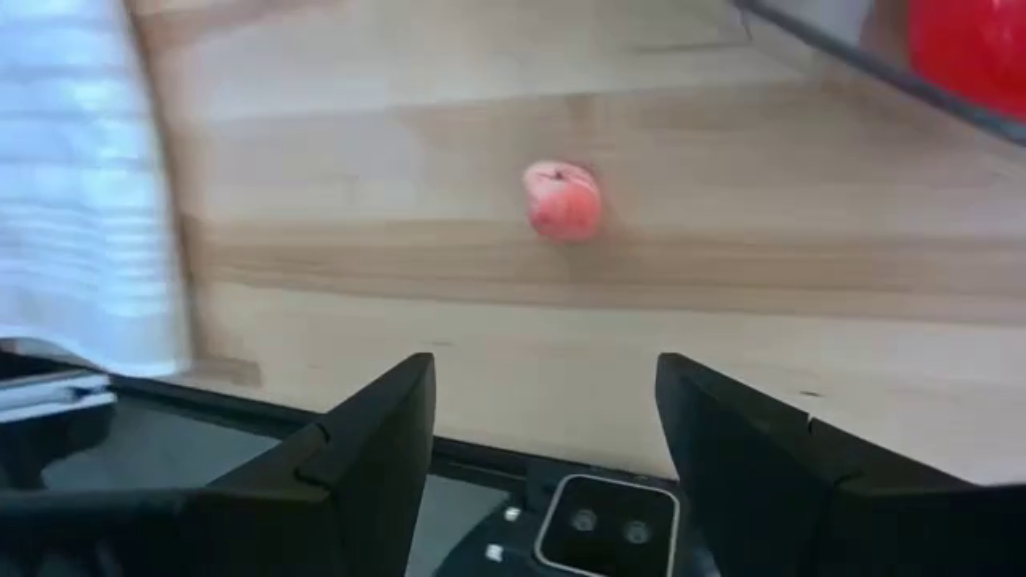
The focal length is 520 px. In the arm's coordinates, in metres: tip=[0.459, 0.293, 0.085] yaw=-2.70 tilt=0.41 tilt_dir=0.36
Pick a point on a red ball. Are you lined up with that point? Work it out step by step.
Red ball: pixel (967, 32)
Going straight down, the gripper lands at: (637, 267)
Gap right in the picture ≈ 0.072 m
Gap up in the picture ≈ 0.069 m
Picture right, in the arm's axes = (cos(yaw), sin(yaw)) = (cos(-2.70), sin(-2.70)) = (-0.904, -0.427)
Picture up, in the arm's axes = (-sin(yaw), cos(yaw)) = (0.427, -0.904)
Move = gap right × picture right + gap up × picture up = 0.072 × (-0.904, -0.427) + 0.069 × (0.427, -0.904) = (-0.036, -0.093) m
New position = tip + move = (0.459, 0.293) + (-0.036, -0.093) = (0.423, 0.200) m
Length of the move = √((-0.036)² + (-0.093)²) = 0.100 m
Lined up (within 0.02 m)? 0.100 ≥ 0.02, so no
